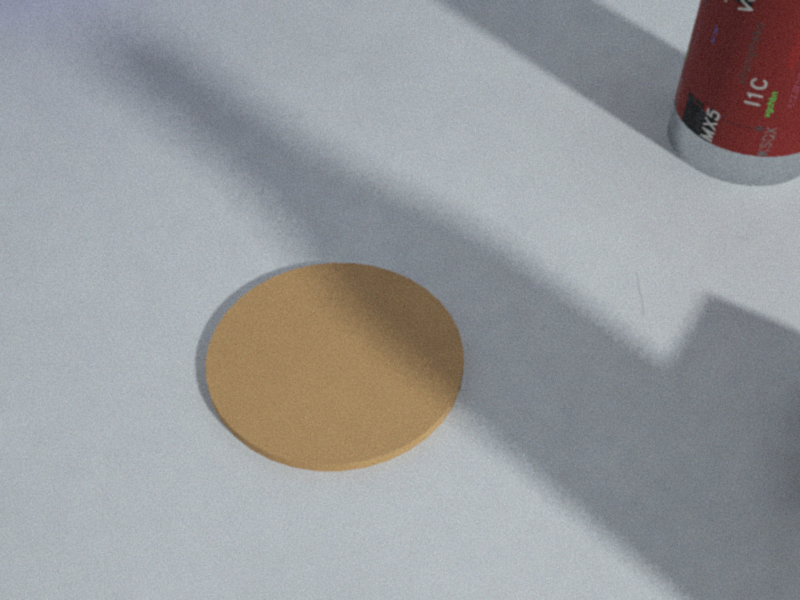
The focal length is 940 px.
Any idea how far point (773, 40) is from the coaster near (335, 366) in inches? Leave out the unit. 7.5
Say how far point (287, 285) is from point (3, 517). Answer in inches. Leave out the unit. 4.6
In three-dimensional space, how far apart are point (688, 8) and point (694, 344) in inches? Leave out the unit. 8.7
